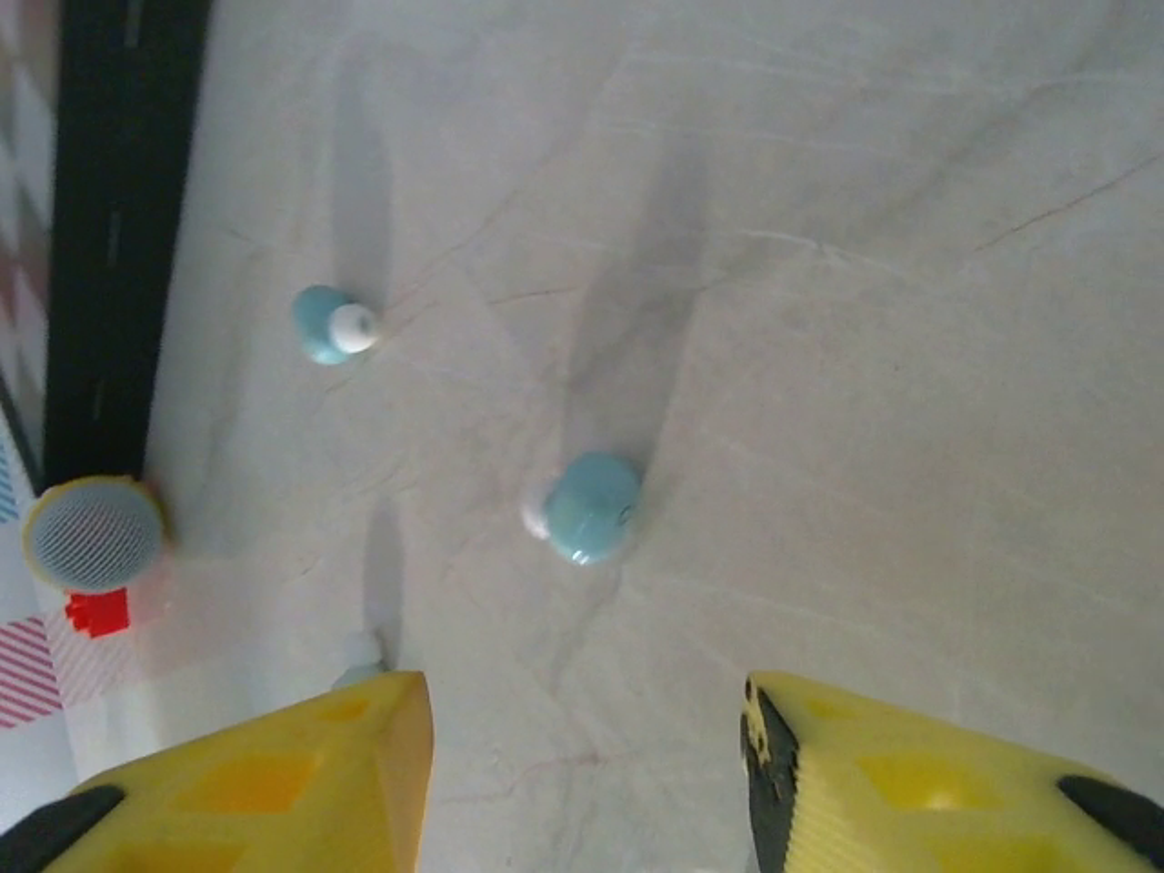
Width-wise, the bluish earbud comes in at 1.6 cm.
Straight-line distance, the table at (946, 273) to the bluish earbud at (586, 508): 6.8 cm.
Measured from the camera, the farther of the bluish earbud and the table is the bluish earbud.
